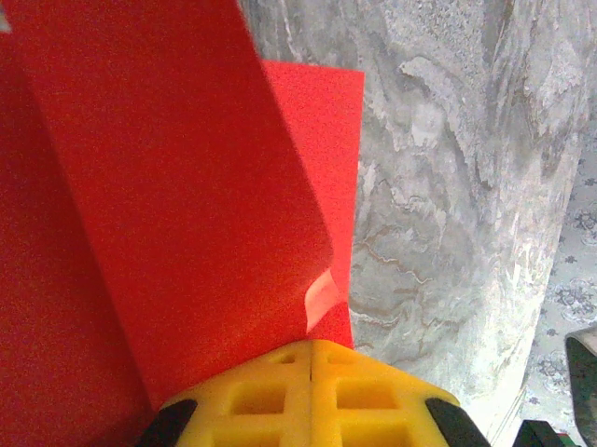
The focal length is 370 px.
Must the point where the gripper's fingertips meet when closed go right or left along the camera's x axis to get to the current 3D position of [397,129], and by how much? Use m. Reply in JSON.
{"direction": "right", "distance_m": 0.027}

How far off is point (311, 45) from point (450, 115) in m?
0.080

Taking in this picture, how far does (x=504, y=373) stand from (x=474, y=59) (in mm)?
338

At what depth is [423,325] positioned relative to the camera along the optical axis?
161 millimetres

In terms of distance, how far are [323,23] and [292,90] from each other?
0.017m

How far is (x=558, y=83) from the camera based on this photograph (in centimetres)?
26.7

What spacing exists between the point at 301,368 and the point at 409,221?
0.071m

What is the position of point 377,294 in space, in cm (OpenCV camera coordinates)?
(2.5, 2.3, 12.1)

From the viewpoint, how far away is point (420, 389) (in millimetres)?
65

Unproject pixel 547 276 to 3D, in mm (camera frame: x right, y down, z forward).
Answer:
(308, 66, 458)

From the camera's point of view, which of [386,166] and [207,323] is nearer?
[207,323]

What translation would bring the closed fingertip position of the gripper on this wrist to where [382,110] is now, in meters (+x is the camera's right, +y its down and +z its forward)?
(0.021, -0.066, 0.008)

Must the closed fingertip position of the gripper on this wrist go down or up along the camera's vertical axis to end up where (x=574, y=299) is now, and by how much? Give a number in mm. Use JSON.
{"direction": "down", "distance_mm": 78}

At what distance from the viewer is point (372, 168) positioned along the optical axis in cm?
10.3

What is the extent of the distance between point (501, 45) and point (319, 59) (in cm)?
12.5

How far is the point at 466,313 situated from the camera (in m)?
0.210

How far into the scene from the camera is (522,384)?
0.521m

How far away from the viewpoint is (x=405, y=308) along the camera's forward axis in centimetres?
14.1

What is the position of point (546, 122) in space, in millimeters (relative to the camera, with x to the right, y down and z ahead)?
(176, -74, 262)

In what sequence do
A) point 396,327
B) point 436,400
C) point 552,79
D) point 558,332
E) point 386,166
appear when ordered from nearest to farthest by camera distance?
point 436,400, point 386,166, point 396,327, point 552,79, point 558,332

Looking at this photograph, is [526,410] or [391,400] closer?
[391,400]

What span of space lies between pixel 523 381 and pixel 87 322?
2.060 ft

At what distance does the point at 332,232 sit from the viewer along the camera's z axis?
9.3 centimetres

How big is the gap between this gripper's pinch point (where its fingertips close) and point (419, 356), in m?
0.092

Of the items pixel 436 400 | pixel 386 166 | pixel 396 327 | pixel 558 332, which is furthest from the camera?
pixel 558 332

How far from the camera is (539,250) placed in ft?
1.205

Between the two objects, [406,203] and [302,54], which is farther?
[406,203]
